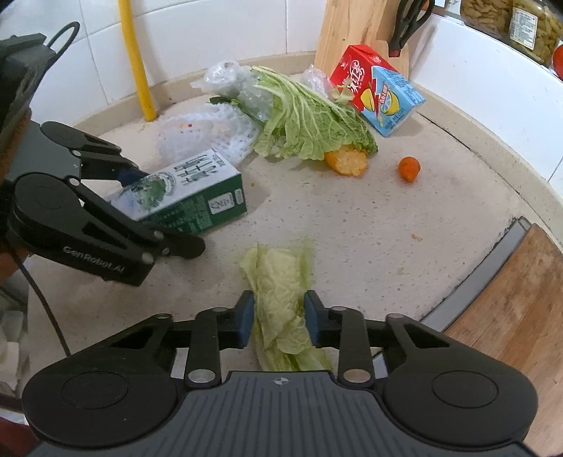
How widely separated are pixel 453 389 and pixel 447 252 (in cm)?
17.4

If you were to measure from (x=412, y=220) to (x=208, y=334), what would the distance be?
0.20 meters

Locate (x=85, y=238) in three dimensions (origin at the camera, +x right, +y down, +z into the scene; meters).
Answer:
(-0.086, -0.001, 0.092)

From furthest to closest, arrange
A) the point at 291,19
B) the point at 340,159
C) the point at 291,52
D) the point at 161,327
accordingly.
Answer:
the point at 291,52
the point at 291,19
the point at 340,159
the point at 161,327

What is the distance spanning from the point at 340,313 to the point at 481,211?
226 mm

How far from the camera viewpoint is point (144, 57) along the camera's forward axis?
0.940 feet

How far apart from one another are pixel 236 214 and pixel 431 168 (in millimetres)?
216

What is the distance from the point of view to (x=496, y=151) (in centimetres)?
24.2

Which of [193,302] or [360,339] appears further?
[193,302]

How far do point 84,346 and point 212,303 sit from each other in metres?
0.11

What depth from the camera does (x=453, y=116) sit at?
0.924 feet

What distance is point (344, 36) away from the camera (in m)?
0.28

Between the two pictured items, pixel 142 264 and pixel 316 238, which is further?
pixel 316 238

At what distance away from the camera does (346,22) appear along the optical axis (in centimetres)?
25.6

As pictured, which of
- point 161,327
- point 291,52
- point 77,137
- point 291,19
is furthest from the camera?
point 291,52

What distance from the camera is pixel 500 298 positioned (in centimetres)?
13.5

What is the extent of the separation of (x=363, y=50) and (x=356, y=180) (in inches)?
6.64

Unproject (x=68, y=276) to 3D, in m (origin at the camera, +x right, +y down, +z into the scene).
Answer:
(-0.194, 0.034, 0.180)

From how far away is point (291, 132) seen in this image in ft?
0.72

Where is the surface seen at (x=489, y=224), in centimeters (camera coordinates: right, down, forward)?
(21.1, -1.6, 20.4)

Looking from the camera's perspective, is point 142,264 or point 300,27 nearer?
point 142,264

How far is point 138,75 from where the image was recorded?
281 mm

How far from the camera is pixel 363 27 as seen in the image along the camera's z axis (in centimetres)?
24.1
